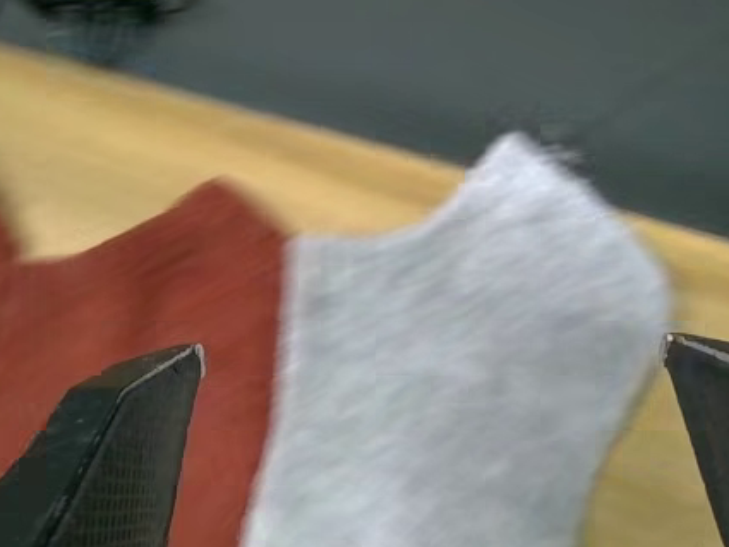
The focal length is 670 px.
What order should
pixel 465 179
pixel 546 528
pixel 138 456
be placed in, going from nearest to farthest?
1. pixel 138 456
2. pixel 546 528
3. pixel 465 179

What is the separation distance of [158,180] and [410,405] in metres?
0.093

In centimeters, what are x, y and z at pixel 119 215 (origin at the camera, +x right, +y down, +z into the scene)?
(-6.8, -1.6, 18.7)

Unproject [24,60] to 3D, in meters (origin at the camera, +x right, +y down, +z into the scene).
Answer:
(-0.100, -0.063, 0.198)

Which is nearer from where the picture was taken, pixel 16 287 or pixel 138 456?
pixel 138 456

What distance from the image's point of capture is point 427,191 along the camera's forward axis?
0.585 feet

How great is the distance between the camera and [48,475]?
6.5 cm

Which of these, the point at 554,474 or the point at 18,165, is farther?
the point at 18,165

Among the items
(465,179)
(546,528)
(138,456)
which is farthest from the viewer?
(465,179)

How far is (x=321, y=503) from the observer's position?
161mm

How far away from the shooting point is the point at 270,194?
0.597 feet

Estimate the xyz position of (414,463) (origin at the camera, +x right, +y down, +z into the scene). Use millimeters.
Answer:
(12, 46, 160)

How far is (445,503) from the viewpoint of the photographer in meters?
0.156

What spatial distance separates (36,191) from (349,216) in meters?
0.090

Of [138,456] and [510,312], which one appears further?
[510,312]

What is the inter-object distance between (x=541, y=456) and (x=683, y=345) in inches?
2.60

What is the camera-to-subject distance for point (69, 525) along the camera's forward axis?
0.201ft

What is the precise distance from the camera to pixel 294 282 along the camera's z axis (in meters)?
0.175

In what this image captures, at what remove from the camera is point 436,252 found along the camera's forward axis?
171 millimetres

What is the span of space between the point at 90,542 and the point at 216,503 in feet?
0.349

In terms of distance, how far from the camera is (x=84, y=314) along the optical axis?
18.0 centimetres

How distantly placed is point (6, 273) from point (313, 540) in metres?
0.113

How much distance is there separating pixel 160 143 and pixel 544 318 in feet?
0.378
